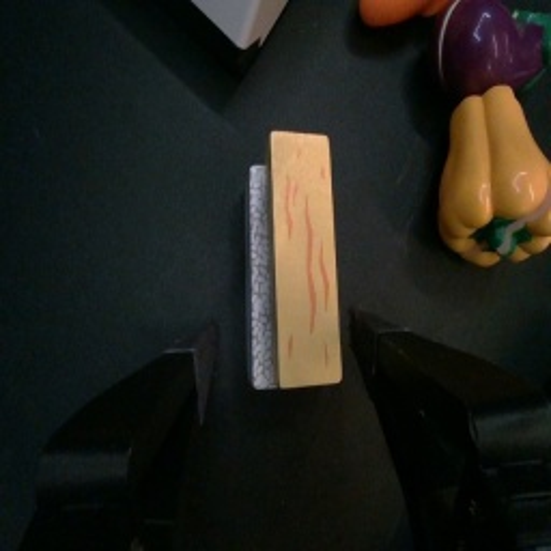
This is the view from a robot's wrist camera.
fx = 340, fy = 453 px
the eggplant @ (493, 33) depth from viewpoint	0.157 m
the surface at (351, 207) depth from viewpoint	0.175 m
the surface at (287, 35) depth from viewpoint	0.177 m
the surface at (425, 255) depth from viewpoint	0.180 m
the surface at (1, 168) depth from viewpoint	0.146 m
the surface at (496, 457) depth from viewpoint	0.071 m
